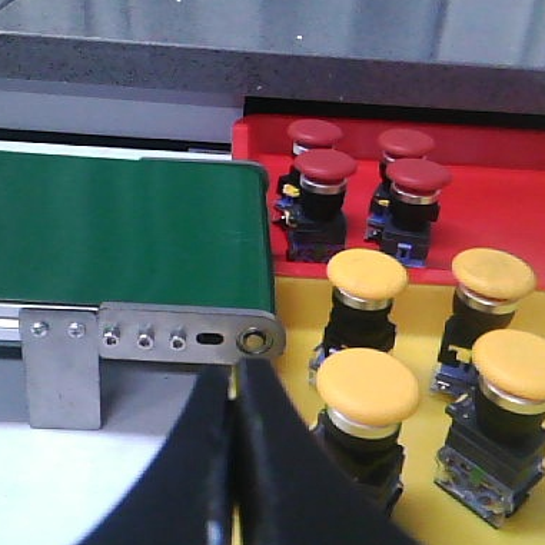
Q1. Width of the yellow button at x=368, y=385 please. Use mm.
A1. 36mm

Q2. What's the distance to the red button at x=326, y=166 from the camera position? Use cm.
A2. 42.1cm

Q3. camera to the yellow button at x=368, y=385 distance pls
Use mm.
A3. 258mm

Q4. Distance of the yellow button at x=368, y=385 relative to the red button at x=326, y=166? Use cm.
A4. 18.9cm

